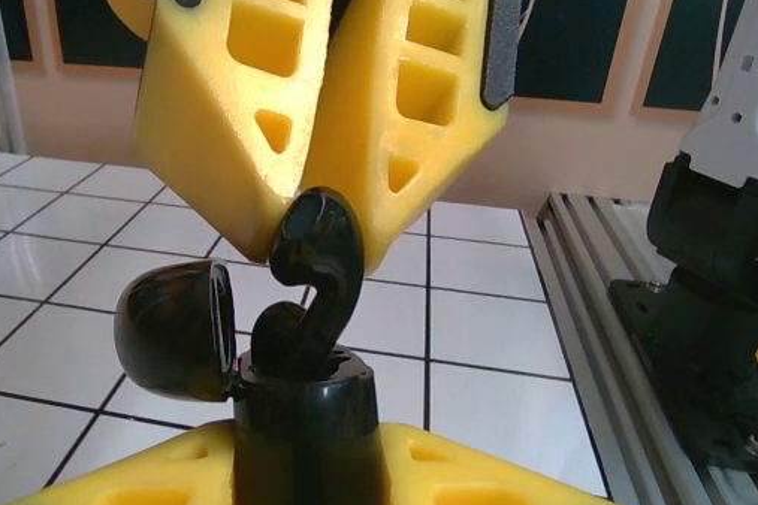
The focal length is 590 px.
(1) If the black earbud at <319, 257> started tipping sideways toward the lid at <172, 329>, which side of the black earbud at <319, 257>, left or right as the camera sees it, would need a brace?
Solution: left
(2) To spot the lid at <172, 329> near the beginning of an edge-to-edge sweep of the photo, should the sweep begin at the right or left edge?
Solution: left
